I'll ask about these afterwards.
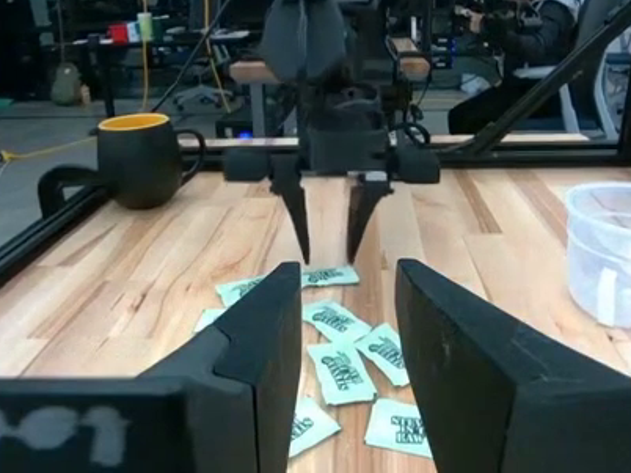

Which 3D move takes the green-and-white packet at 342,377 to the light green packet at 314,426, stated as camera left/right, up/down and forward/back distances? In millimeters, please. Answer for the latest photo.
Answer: left 20; down 16; back 38
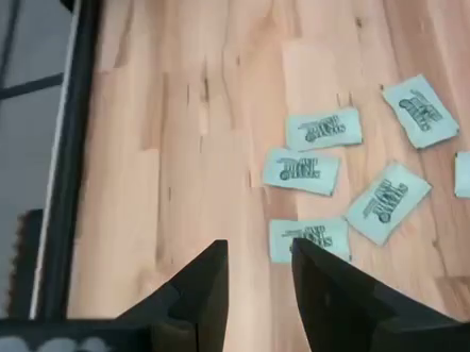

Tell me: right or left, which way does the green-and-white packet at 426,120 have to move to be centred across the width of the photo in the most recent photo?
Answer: left
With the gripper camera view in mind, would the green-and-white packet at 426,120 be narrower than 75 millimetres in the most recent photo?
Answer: Yes.
